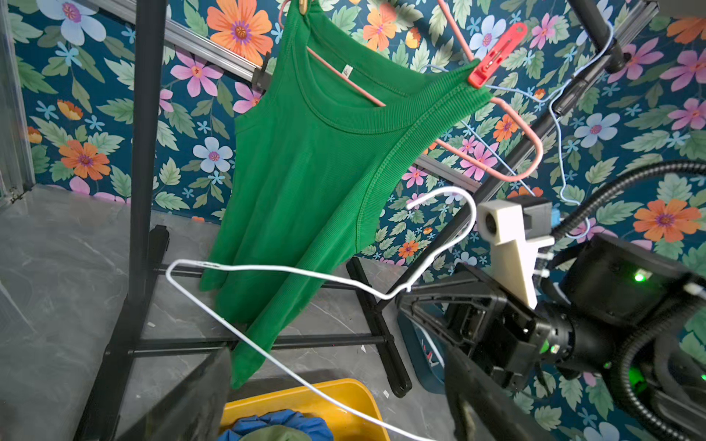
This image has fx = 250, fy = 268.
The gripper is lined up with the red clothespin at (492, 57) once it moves 12.3 cm to the right and 11.0 cm up.
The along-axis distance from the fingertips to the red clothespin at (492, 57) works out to 17.2 cm.
